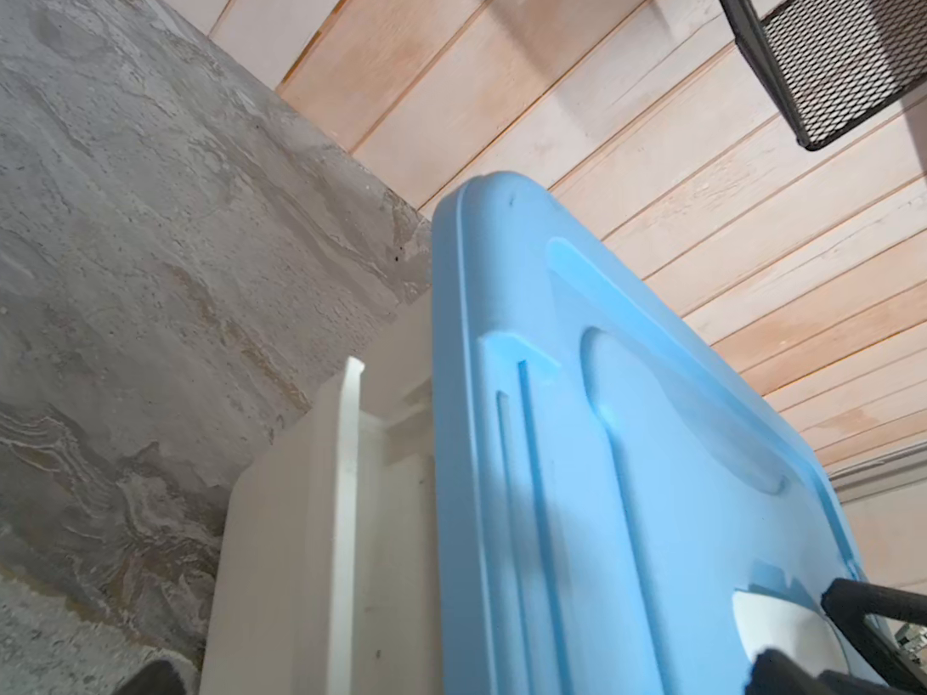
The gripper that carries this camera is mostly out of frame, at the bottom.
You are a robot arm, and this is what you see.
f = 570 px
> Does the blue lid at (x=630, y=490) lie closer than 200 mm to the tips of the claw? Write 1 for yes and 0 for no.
1
